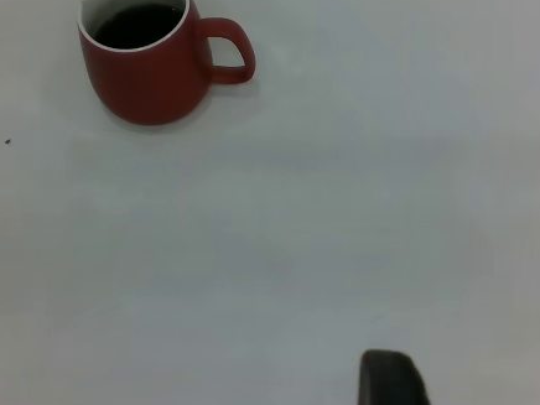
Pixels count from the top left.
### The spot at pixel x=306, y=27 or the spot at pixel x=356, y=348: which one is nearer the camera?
the spot at pixel x=356, y=348

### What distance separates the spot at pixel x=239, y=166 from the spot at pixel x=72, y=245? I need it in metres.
0.131 meters

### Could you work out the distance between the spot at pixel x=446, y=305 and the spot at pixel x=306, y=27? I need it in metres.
0.246 meters

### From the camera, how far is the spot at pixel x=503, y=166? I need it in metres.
0.537 meters

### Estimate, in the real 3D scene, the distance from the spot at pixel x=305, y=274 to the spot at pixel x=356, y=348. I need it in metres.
0.059 meters

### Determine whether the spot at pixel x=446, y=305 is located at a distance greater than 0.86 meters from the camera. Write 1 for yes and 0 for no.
0

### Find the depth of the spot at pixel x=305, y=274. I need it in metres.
0.503 meters

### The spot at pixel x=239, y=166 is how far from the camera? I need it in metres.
0.543 meters

